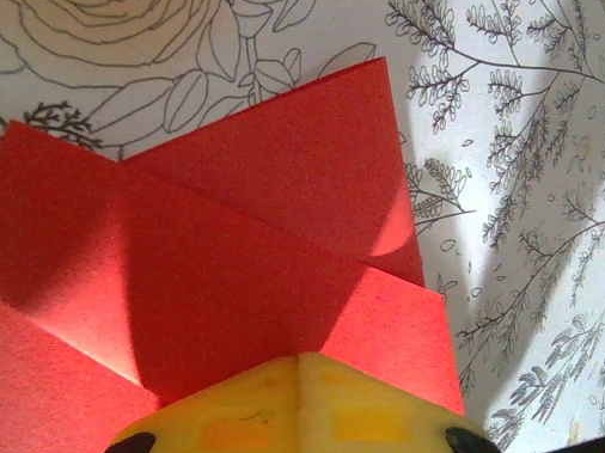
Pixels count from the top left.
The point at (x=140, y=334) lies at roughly 7.1 cm from the camera.
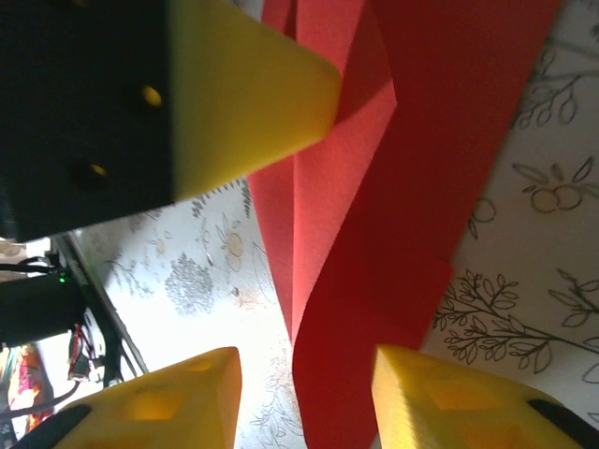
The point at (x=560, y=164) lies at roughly 7.4 cm from the camera.
